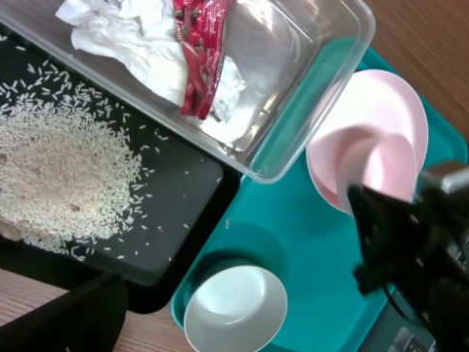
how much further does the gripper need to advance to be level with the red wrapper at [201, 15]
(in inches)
10 in
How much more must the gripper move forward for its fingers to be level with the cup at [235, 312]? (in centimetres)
22 cm
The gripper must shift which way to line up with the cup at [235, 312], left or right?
left
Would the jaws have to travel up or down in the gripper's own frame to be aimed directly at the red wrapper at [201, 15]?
up
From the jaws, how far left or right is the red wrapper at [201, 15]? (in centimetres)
left: 7 cm
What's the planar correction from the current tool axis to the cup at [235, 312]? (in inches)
left: 2 in; down: 10 in
